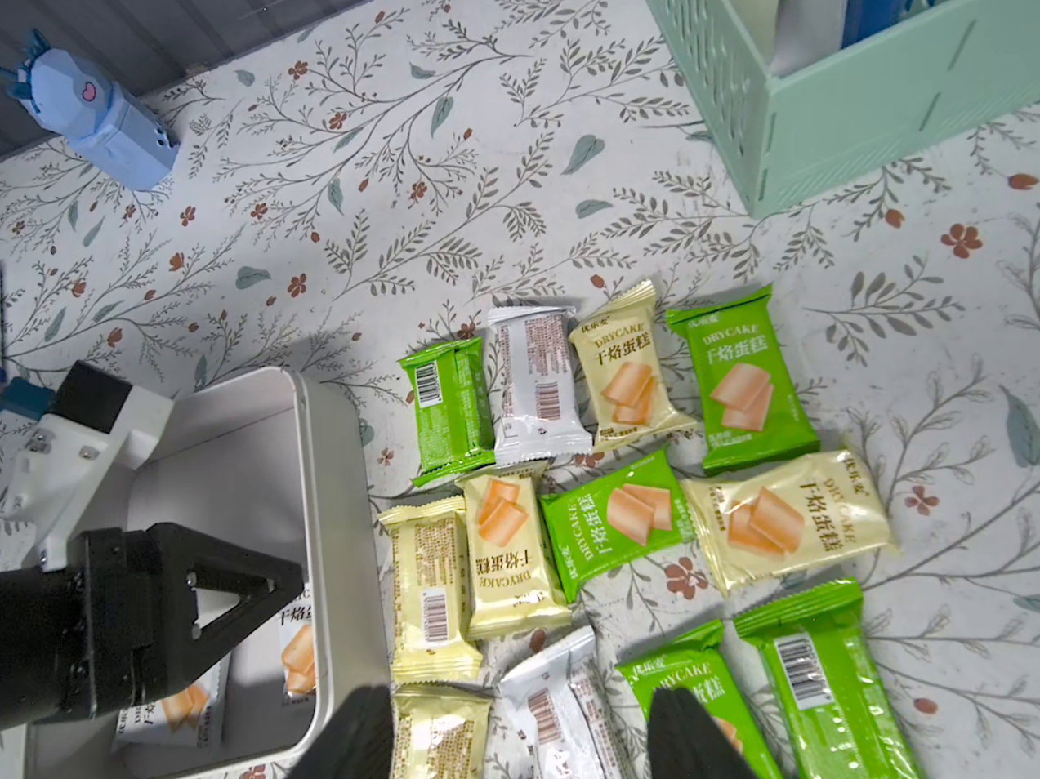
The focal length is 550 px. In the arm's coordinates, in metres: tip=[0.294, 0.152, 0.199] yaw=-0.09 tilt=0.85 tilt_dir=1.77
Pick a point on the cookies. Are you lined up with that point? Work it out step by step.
Cookies: pixel (613, 517)
Going straight down, the gripper lands at: (648, 650)
Gap right in the picture ≈ -0.013 m
Gap up in the picture ≈ 0.059 m
Picture right, in the arm's axes = (cos(yaw), sin(yaw)) = (cos(-0.09), sin(-0.09)) = (0.996, -0.090)
Picture up, in the arm's axes = (-sin(yaw), cos(yaw)) = (0.090, 0.996)
Move = gap right × picture right + gap up × picture up = -0.013 × (0.996, -0.090) + 0.059 × (0.090, 0.996) = (-0.008, 0.060) m
New position = tip + move = (0.294, 0.152) + (-0.008, 0.060) = (0.286, 0.212) m
Length of the move = √((-0.008)² + 0.060²) = 0.061 m
Lined up (within 0.02 m)? 0.061 ≥ 0.02, so no
